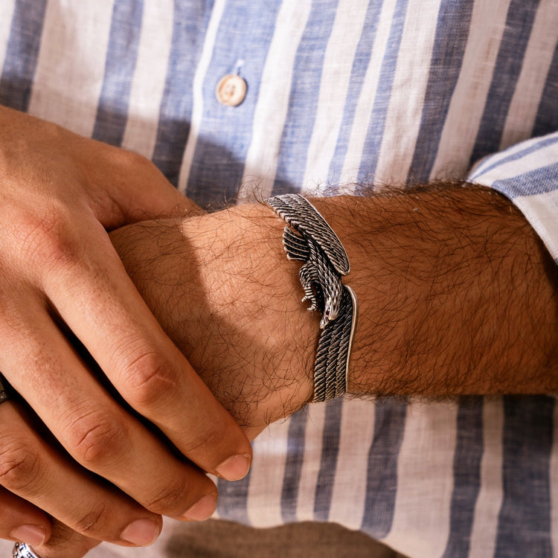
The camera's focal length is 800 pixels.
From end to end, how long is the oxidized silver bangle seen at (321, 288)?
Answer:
Around 2.4 inches long.
